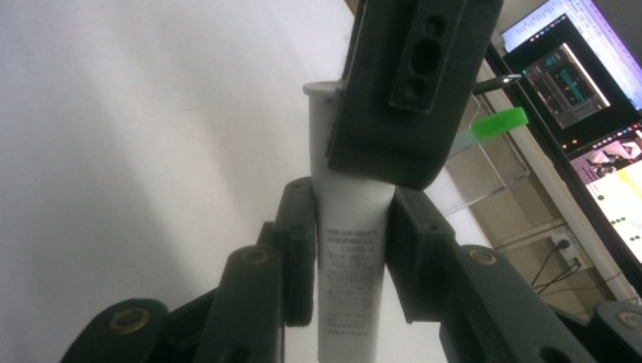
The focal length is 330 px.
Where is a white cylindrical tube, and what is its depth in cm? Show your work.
Location: (353, 198)
Edge pixels: (319, 223), (387, 220)
Apparent span = √((387 - 319)² + (223 - 220)²) = 68 px
Physical span ≈ 1.7 cm
Distance = focal length · physical span / apparent span = 330 · 1.7 / 68 = 8.2 cm
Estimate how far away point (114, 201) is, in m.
0.126
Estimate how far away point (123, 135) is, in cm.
14.2
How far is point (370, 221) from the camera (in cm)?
8.1
